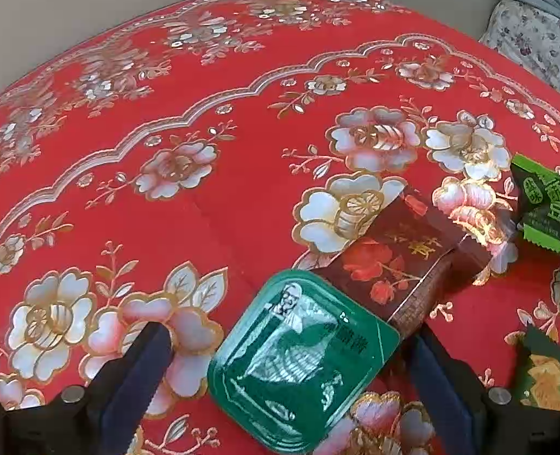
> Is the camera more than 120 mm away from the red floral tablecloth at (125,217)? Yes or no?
yes
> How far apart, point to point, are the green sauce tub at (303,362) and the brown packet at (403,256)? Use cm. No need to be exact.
5 cm
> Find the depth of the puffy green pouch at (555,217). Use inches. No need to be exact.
4 in
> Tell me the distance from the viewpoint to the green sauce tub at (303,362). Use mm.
88 mm
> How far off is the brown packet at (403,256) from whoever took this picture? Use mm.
109 mm
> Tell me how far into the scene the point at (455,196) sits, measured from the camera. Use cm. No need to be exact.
15 cm
